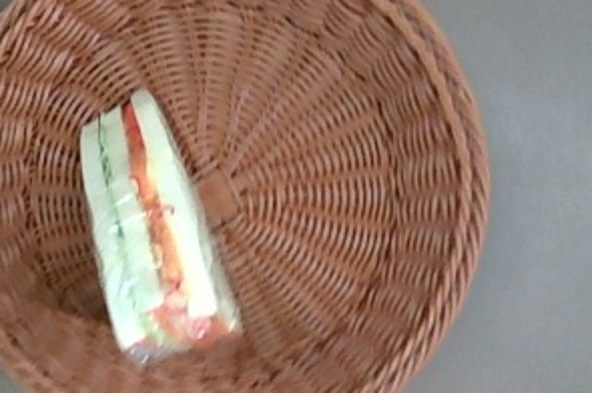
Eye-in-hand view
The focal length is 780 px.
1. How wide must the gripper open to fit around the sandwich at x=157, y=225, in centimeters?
5.8 cm.
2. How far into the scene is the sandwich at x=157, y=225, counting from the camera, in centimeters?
38.2 cm.
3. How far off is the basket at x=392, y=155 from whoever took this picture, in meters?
0.453 m.
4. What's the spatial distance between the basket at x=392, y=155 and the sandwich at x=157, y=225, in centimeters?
15.8 cm.
